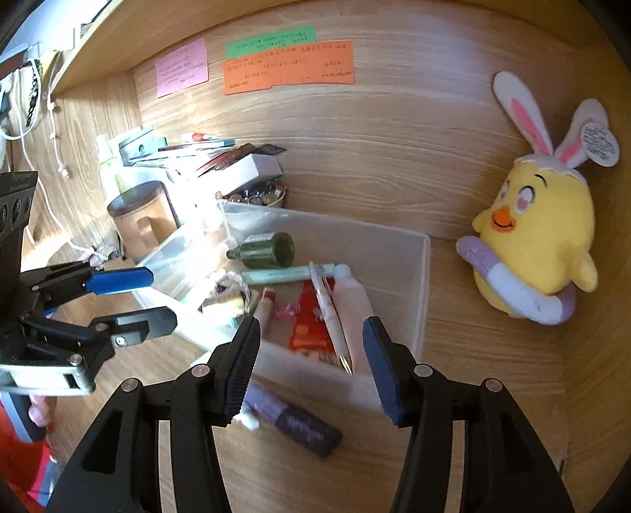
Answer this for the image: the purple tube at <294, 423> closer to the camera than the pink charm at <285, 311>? Yep
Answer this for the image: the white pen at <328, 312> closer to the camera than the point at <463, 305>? Yep
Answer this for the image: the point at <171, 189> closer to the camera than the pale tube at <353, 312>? Nope
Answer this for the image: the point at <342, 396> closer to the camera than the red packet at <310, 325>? Yep
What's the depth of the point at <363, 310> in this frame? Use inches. 8.3
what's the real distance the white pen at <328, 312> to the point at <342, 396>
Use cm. 7.4
